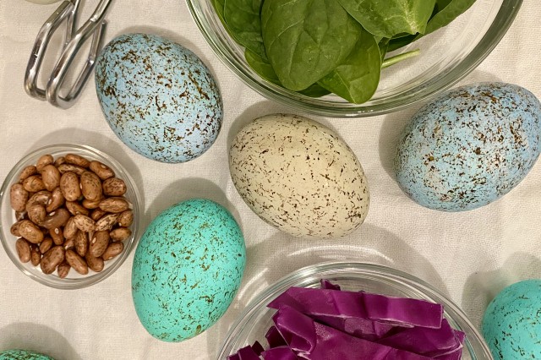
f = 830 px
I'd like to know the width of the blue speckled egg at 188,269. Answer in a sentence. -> The estimated width of the blue speckled egg at 188,269 is 4.1 centimeters.
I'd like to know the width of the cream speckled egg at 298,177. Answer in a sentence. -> The estimated width of the cream speckled egg at 298,177 is 4.2 centimeters.
